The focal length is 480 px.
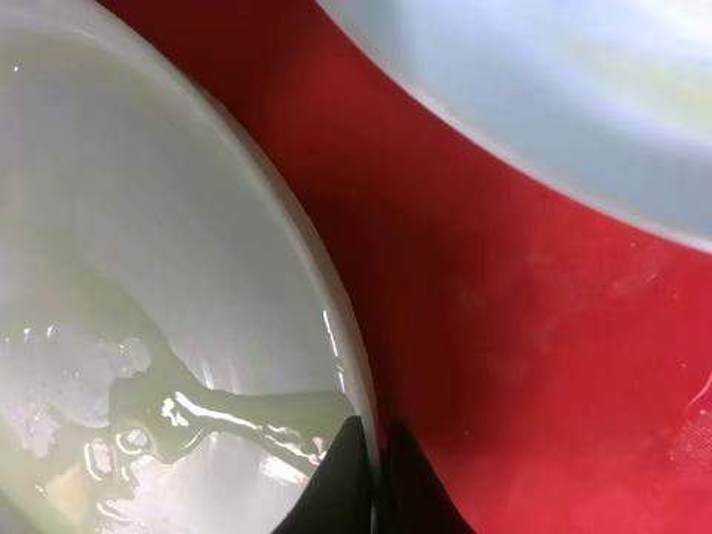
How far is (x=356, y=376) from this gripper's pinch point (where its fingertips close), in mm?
14

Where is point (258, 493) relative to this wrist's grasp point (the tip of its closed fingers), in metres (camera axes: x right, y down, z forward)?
(-0.028, 0.023, 0.028)

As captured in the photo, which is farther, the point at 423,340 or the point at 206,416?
the point at 206,416

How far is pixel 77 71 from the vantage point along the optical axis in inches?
4.29

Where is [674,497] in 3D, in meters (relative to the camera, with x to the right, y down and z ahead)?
(0.056, 0.041, 0.082)

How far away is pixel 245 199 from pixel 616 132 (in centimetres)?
7.0

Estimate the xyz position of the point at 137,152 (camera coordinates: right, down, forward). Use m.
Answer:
(-0.049, -0.026, 0.109)

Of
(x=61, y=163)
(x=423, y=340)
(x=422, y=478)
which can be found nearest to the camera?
(x=422, y=478)

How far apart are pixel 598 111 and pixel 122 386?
0.128 meters

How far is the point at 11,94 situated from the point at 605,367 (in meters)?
0.144

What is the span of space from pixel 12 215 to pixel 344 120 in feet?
0.322

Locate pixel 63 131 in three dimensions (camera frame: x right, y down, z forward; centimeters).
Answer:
(-6.9, -3.2, 11.6)

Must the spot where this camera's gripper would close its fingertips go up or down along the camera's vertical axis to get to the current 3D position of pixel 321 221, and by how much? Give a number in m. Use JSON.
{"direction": "up", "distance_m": 0.043}

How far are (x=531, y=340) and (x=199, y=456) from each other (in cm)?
9.0

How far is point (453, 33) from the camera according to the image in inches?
2.82

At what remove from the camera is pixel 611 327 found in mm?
79

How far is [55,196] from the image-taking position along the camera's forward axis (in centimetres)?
12.2

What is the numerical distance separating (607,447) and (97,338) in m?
0.124

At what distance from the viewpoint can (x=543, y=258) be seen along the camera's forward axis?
81 millimetres

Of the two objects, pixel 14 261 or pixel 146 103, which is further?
pixel 14 261

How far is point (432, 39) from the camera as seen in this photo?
0.072m

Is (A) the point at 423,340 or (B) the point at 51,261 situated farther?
(B) the point at 51,261

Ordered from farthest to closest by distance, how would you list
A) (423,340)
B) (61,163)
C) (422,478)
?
(61,163) → (423,340) → (422,478)

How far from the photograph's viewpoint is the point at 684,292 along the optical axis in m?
0.074

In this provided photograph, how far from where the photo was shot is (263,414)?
0.380 feet

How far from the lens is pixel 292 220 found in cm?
9.9

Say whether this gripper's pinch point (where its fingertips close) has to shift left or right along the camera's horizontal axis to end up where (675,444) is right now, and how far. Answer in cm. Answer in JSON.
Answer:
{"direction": "right", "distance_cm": 5.1}
